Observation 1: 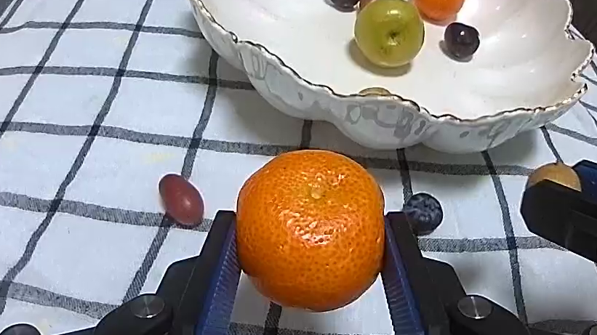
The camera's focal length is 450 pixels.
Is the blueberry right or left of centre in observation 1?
right
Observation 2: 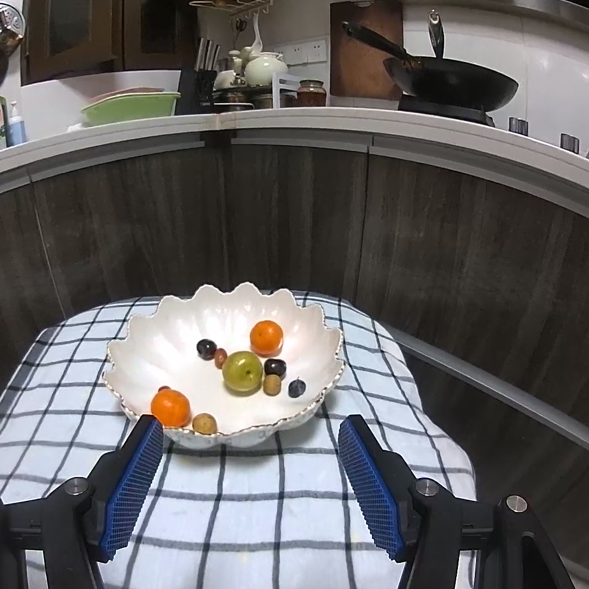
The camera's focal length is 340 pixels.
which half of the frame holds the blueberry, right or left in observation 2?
left
